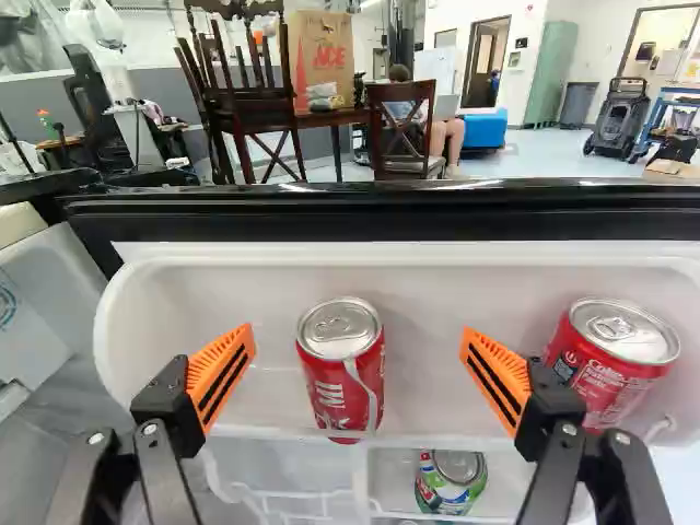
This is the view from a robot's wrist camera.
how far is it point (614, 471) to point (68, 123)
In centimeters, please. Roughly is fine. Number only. 352
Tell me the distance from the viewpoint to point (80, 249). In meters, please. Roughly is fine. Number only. 0.19
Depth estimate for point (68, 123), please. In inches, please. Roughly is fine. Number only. 83
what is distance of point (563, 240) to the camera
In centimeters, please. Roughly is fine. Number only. 15
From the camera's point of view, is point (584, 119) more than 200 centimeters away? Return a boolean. true
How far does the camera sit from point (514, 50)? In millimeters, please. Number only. 5092
